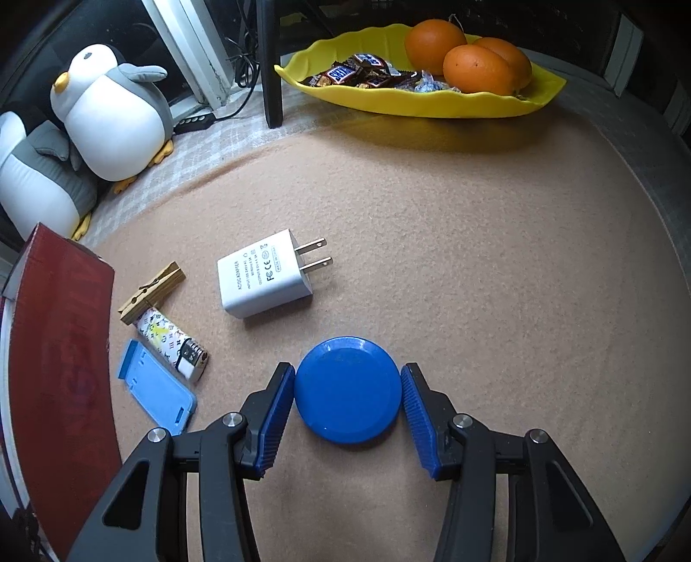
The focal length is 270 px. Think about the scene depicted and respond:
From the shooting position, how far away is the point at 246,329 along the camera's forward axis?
149mm

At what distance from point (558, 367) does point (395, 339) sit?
0.340 feet

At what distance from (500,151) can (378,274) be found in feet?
0.514

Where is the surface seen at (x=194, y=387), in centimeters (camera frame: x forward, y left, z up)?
(14.2, 9.6, -5.4)

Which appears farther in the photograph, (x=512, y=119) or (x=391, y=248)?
(x=512, y=119)

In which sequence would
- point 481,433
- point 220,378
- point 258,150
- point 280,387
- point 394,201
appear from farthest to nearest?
point 258,150 > point 394,201 > point 220,378 > point 280,387 > point 481,433

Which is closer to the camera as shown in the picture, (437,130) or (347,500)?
(347,500)

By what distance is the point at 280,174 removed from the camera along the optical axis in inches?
7.29

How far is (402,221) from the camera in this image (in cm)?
15.9

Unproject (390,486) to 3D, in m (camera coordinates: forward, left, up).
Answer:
(0.113, -0.023, -0.096)

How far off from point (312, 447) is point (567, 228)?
0.740 ft

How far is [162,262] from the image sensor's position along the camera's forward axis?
0.176 m

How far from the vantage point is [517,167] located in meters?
0.164

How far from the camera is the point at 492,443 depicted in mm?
62

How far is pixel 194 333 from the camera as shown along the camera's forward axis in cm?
15.3

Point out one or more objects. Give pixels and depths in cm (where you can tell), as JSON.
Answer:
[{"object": "tabletop", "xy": [474, 268], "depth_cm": 14.3}, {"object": "box", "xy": [60, 358]}, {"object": "disc", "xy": [348, 389], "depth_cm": 11.2}, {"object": "clothespin", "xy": [151, 292], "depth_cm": 14.9}, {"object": "charger", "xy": [264, 281], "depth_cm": 13.2}]

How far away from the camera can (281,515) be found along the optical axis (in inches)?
4.42

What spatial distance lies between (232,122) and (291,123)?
8.3cm
